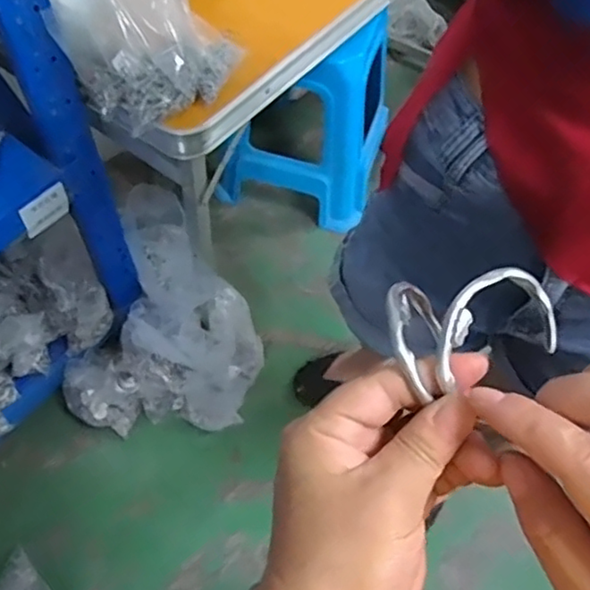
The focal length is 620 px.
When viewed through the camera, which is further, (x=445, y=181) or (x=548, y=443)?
(x=445, y=181)

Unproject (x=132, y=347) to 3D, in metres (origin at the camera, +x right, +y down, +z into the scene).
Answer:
(-0.341, 0.110, 1.288)

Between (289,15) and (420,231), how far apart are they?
67.5 centimetres

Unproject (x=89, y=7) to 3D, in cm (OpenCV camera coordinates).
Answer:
(-26.6, -37.2, 78.3)

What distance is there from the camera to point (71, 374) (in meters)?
1.270

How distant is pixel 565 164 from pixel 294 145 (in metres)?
1.396

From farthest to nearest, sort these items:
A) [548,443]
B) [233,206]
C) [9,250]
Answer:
1. [233,206]
2. [9,250]
3. [548,443]

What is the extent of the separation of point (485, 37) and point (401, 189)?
142 millimetres

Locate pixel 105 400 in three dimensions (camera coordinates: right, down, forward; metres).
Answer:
(-0.392, 0.219, 1.269)

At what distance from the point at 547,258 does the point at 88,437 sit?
43.13 inches

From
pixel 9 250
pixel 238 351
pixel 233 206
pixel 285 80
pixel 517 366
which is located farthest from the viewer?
pixel 233 206

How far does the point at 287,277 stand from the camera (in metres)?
1.508

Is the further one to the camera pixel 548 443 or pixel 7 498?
pixel 7 498

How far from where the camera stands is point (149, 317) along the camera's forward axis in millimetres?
1225

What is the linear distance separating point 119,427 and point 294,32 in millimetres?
846

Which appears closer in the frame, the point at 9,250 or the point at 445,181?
the point at 445,181

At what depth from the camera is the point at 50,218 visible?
974 mm

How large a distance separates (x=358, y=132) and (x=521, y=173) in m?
0.953

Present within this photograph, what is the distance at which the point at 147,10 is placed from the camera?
806 millimetres

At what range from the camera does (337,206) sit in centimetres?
153.0

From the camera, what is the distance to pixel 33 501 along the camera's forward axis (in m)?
1.257

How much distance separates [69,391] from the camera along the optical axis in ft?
4.229

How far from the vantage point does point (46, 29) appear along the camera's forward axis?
77.3cm
